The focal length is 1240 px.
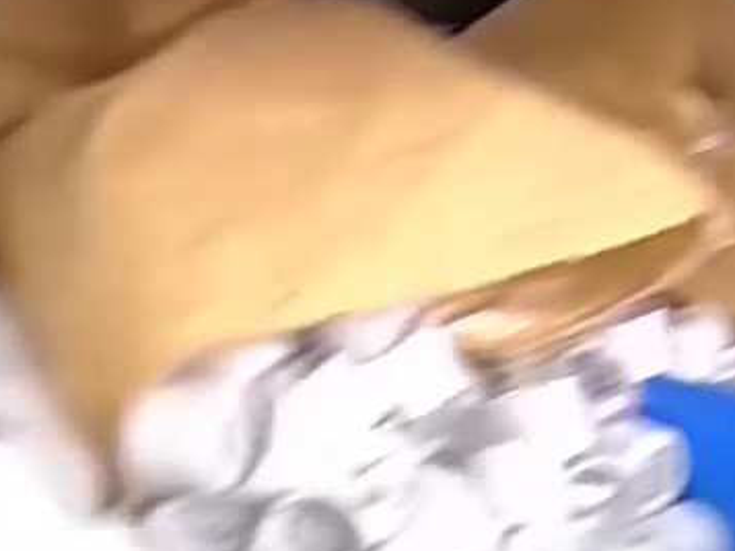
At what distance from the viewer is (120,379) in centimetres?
66.4

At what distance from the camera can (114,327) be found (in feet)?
2.20

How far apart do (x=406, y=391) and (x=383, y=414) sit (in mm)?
20

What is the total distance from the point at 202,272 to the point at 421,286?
4.79 inches

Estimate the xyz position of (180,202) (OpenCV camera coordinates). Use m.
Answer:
(-0.103, -0.040, 0.694)

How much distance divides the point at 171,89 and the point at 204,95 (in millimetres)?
20

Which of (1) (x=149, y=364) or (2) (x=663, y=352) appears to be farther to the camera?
(2) (x=663, y=352)

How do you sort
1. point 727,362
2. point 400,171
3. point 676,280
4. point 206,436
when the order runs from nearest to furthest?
point 206,436, point 400,171, point 676,280, point 727,362

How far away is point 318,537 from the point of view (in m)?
0.64

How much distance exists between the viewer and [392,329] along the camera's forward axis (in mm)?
757

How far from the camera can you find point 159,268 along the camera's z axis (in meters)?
0.68

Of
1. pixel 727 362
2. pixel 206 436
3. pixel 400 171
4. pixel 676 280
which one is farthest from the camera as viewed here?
pixel 727 362

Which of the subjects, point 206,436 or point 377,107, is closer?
point 206,436

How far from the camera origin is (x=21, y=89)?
91.0cm

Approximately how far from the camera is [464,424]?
2.547 feet

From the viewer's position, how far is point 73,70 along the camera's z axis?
0.92 metres

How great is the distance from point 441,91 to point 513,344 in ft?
0.61

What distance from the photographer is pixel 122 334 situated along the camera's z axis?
668 mm

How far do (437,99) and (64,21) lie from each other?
0.29 m

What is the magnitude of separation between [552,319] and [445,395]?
0.10m

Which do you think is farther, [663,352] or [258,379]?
[663,352]

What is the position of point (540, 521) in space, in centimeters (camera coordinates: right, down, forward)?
(9.8, 13.9, 69.3)

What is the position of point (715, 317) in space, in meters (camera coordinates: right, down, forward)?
(0.268, 0.033, 0.936)
